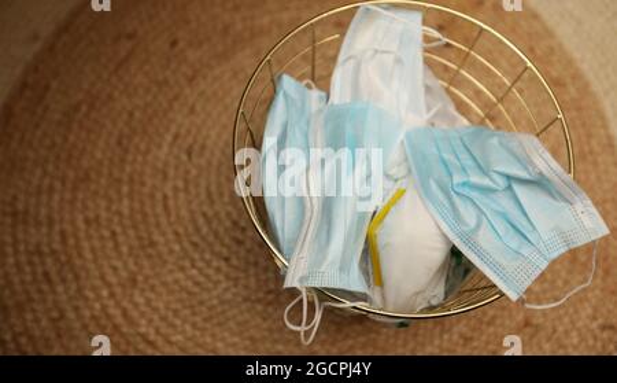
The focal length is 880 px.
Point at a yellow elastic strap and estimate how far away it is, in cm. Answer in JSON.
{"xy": [373, 235], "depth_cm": 78.3}
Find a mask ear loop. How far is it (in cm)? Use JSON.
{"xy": [316, 316], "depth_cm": 77.9}
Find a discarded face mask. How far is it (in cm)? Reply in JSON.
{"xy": [339, 207], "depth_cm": 77.8}
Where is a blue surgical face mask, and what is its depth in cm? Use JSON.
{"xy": [501, 201], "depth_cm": 78.4}
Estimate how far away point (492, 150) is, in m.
0.79
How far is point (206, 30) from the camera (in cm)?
99.4
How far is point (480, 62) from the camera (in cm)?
98.9
